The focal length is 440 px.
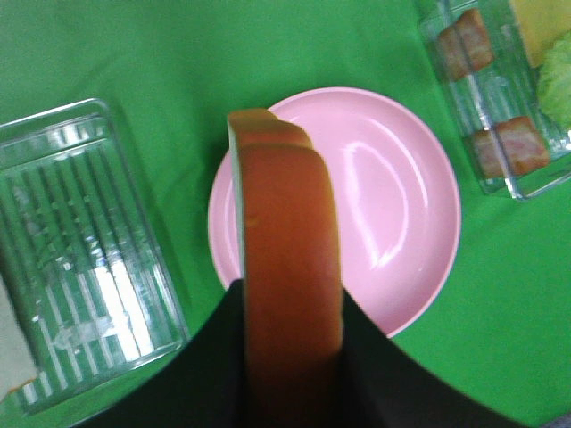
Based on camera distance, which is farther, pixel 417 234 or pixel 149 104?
pixel 417 234

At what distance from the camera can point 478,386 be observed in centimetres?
40.6

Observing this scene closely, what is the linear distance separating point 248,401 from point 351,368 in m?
0.020

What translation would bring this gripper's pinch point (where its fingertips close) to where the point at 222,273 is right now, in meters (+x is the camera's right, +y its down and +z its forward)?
(-0.045, 0.027, 0.206)

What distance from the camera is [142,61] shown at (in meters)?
0.354

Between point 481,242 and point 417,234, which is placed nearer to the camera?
point 417,234

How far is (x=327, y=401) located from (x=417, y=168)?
1.077 feet

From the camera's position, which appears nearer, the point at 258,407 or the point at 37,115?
the point at 258,407

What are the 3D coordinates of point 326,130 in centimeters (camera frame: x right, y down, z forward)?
(3.6, -5.4, 37.4)

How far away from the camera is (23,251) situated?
325 millimetres

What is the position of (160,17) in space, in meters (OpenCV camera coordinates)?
(-0.100, -0.144, 0.359)

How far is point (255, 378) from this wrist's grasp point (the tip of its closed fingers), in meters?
0.042

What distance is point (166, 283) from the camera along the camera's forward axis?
13.60 inches

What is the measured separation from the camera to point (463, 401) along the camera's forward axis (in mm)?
65

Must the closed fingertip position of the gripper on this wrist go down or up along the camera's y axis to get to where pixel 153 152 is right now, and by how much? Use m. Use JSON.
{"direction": "up", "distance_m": 0.065}

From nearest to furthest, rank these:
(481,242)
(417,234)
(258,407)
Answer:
(258,407), (417,234), (481,242)

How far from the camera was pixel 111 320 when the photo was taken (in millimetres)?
334

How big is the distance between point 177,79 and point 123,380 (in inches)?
9.34

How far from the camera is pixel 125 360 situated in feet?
1.100

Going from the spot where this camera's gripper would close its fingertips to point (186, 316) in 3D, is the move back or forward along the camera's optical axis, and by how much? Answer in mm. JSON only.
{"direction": "forward", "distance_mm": 228}

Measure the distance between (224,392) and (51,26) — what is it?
35.8 cm

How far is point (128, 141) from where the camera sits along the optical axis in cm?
34.7

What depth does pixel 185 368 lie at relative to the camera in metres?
0.076

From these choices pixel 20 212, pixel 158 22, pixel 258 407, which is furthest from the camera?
pixel 158 22

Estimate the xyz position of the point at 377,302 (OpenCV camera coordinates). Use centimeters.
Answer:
(8.1, 9.3, 37.8)

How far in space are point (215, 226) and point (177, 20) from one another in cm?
17.2

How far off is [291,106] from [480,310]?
0.257m
